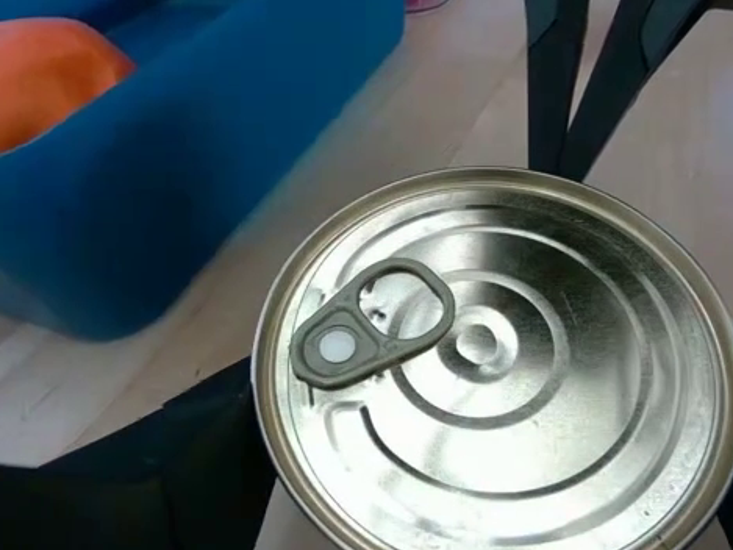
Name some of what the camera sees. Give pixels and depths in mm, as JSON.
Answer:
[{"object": "blue bin", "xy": [150, 166], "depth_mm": 149}, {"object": "can", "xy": [494, 369], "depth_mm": 81}]

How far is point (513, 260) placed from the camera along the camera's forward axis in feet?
0.300

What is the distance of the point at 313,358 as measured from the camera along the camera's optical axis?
0.083m

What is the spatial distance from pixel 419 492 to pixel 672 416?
1.56 inches

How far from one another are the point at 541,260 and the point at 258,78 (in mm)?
131

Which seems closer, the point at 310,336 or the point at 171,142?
the point at 310,336

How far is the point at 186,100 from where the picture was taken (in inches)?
6.03

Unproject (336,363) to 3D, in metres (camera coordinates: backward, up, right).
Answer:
(-0.083, -0.014, -0.005)

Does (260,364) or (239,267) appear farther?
(239,267)

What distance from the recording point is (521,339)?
0.084 metres

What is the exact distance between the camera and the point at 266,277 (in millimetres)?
179

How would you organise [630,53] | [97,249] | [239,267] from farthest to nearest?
[239,267], [97,249], [630,53]

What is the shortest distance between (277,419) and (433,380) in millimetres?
25

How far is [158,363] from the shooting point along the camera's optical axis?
0.158m

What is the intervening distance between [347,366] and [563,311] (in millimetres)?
38

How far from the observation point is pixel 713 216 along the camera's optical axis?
17.6cm

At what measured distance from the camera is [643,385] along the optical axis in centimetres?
7.5

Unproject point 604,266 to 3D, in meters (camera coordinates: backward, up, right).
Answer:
(-0.086, 0.002, 0.042)
